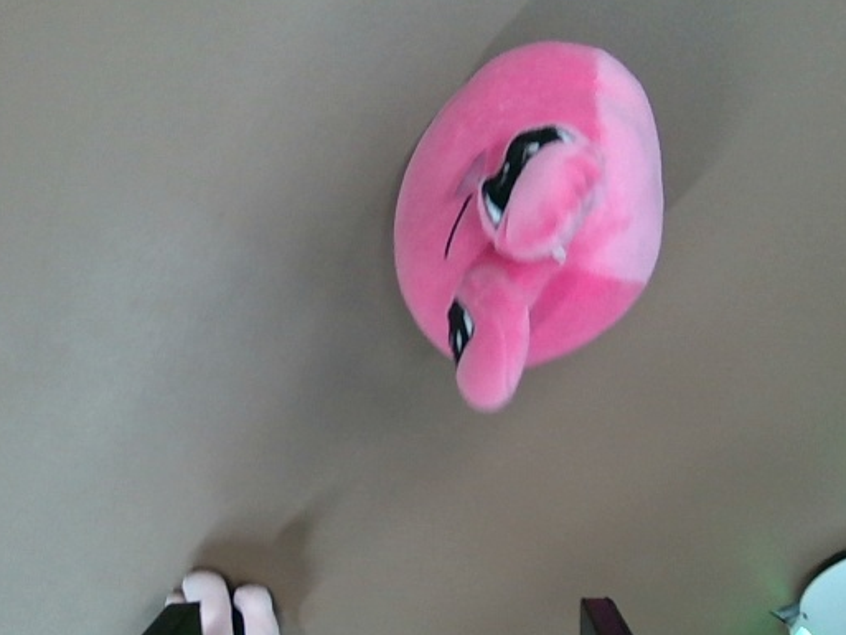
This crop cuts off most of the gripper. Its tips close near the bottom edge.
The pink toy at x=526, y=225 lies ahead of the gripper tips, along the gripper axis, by 11 centimetres.
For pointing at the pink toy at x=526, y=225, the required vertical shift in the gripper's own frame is up.
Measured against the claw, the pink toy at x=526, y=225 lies right.
